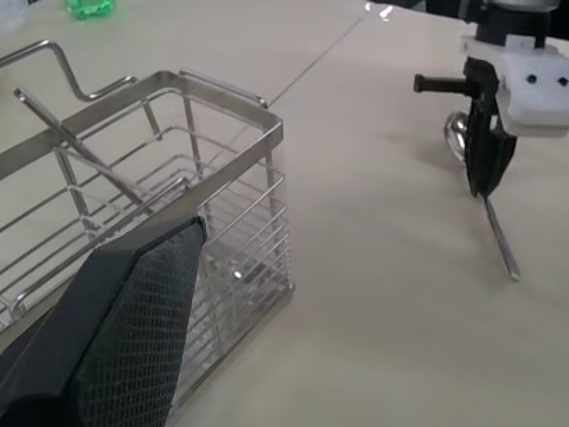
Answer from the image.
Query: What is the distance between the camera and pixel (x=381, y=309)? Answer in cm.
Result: 33 centimetres
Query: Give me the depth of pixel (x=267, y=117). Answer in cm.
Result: 26 centimetres
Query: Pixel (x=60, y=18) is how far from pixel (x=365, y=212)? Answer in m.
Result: 0.49 metres
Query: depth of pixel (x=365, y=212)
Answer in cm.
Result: 40 centimetres
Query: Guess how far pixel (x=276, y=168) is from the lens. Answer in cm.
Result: 27 centimetres
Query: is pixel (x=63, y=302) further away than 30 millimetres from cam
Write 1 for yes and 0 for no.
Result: 1
